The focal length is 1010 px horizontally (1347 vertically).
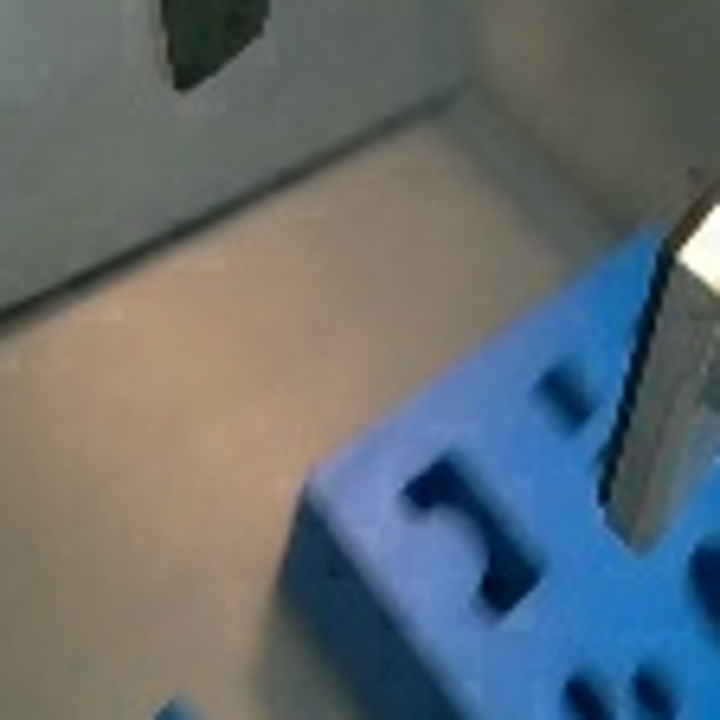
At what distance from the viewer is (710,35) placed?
0.514m

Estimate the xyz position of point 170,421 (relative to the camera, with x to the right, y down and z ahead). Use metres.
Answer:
(-0.078, 0.019, 0.412)

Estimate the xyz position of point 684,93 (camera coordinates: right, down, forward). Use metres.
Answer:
(0.169, -0.104, 0.526)

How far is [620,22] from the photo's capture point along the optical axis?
0.541 m

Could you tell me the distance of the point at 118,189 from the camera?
447 mm

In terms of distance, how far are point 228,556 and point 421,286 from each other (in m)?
0.165

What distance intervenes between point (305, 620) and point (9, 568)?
108 mm

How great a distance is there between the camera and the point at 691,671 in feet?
1.150

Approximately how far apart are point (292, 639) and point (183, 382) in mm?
102

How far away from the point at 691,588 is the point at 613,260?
0.124 metres

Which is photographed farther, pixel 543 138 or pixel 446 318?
pixel 543 138

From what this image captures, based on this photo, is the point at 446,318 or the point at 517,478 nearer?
the point at 517,478

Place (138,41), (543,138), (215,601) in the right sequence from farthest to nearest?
(543,138)
(138,41)
(215,601)

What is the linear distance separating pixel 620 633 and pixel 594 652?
0.52 inches

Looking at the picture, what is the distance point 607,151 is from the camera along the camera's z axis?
0.556 meters

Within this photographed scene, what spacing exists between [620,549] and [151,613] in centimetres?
17.4

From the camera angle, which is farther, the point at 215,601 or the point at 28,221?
the point at 28,221

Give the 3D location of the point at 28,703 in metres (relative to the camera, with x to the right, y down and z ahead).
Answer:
(-0.111, 0.087, 0.331)

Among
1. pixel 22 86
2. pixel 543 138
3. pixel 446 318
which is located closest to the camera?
pixel 22 86

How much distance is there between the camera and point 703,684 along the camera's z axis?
349 millimetres

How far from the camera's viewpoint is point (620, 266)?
1.534 ft

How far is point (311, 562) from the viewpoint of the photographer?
362mm

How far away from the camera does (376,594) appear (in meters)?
0.337
